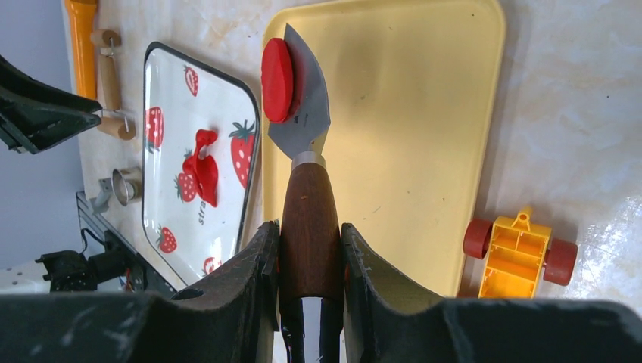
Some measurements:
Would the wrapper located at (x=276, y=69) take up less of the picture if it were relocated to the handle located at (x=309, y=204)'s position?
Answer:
no
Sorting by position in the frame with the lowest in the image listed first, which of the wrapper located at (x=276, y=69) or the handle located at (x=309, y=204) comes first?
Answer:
the handle
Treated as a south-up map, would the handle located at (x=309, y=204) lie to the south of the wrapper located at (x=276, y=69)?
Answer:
no
